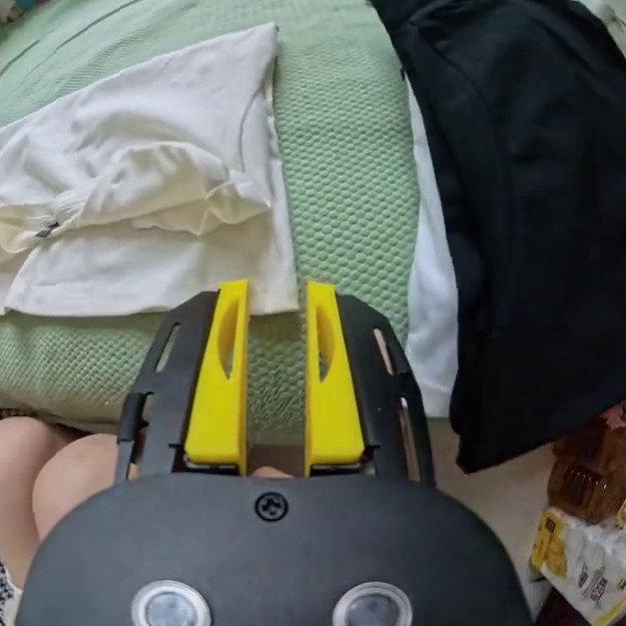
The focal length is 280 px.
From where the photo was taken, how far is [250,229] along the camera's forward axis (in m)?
0.174

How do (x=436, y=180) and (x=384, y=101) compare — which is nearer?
(x=436, y=180)

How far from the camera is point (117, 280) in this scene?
17.8 cm

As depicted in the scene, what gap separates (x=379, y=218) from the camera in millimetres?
177

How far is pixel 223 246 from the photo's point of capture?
6.88 inches

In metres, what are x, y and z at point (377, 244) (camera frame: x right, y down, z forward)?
(0.043, -0.044, 0.176)

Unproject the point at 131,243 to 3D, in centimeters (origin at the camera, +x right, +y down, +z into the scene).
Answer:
(-13.8, -5.3, 18.0)

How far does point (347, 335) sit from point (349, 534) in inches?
2.33

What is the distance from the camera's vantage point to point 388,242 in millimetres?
176

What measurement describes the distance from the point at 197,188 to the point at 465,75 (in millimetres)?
179

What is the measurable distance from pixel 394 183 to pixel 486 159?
0.077 m

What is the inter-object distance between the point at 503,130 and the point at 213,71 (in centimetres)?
24.6

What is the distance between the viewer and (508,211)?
105 mm

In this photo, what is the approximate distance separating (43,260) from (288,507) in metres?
0.300

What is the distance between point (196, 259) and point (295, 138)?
116mm

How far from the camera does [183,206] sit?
0.173 meters

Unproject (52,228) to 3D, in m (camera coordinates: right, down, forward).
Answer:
(-0.245, -0.078, 0.182)

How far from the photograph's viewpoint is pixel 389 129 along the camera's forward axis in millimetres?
183

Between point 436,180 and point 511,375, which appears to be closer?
point 511,375

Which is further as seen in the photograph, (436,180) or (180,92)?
(180,92)

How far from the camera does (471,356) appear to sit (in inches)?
4.61

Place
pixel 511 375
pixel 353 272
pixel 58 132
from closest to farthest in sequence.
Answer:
pixel 511 375 < pixel 353 272 < pixel 58 132

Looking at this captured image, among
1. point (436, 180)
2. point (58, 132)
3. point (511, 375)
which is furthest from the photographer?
point (58, 132)
